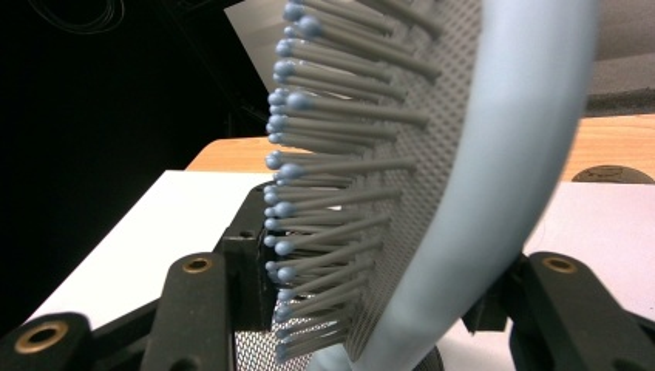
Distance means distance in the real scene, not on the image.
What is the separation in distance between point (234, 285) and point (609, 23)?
6.015 ft

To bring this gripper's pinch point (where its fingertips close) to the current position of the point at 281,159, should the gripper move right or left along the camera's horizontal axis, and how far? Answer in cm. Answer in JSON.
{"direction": "left", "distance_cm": 1.8}

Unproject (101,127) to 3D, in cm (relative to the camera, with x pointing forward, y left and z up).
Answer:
(112.7, 76.3, 19.4)

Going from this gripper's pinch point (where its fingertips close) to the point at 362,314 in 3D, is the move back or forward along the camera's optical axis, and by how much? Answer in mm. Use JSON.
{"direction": "back", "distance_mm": 31}

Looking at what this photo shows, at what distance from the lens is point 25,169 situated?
97.5cm

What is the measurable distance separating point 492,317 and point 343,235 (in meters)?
0.041

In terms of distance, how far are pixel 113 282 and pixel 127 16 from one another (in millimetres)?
1139

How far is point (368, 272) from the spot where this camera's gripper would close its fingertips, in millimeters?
37

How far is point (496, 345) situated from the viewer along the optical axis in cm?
19.1

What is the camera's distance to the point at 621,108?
41.05 inches

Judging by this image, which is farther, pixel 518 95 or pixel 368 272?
pixel 368 272

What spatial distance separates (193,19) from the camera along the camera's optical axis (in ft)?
3.973

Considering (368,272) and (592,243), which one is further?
(592,243)

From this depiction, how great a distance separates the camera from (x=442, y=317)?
0.212 ft

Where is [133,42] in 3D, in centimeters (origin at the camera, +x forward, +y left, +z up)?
(118.6, 68.8, 50.7)

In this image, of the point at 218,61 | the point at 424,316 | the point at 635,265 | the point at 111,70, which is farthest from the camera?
the point at 218,61

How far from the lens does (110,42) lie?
1.134 meters

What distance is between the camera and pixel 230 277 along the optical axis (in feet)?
0.252

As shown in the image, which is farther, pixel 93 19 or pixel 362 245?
pixel 93 19

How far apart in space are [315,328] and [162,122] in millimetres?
1386

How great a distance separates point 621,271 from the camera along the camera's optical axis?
19.1 centimetres

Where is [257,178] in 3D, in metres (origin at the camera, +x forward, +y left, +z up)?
(0.416, 0.086, 0.008)

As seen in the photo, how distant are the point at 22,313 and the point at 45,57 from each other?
0.760 metres

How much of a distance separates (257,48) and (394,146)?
166.3 centimetres

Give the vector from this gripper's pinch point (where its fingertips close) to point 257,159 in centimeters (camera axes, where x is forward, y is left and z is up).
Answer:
(37.5, 11.0, 4.3)

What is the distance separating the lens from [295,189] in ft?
0.250

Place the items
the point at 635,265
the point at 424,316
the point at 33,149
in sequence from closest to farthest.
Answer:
1. the point at 424,316
2. the point at 635,265
3. the point at 33,149
